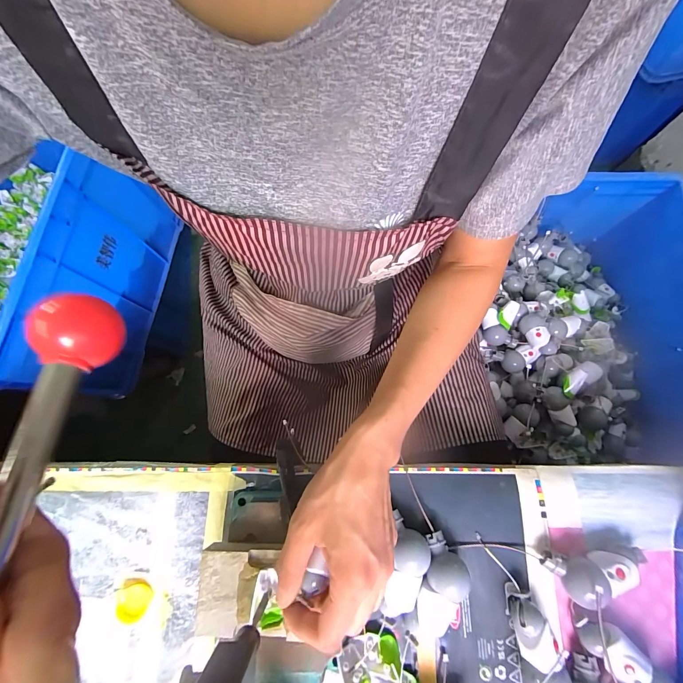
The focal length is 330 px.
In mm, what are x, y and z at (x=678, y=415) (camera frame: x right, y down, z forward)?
(578, 127, 561)

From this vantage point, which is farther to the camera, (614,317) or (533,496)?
(614,317)

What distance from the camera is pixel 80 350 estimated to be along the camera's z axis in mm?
150

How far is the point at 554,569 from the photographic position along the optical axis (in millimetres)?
293

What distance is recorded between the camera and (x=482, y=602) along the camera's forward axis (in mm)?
305

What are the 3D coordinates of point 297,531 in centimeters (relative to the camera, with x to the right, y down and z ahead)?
(-3.1, 13.4, 23.0)

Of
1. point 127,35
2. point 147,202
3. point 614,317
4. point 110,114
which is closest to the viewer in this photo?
point 127,35

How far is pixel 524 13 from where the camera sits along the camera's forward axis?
13.7cm

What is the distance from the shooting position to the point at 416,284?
0.45 meters

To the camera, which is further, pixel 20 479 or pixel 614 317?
pixel 614 317

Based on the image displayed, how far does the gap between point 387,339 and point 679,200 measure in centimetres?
61.3

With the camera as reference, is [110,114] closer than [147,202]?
Yes

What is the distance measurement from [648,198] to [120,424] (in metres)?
1.48

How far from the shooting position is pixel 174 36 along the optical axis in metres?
0.15

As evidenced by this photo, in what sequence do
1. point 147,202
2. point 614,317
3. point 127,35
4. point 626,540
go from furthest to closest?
point 147,202 → point 614,317 → point 626,540 → point 127,35

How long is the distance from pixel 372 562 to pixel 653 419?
0.67 m

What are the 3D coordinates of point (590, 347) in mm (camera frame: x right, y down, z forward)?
(406, 10, 534)

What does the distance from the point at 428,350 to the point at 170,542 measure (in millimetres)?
304

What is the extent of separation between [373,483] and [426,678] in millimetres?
212

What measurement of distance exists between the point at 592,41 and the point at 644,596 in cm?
43.4

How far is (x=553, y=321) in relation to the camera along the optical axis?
0.54 meters

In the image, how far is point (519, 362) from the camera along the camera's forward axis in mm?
524

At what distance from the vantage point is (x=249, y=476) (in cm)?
33.4
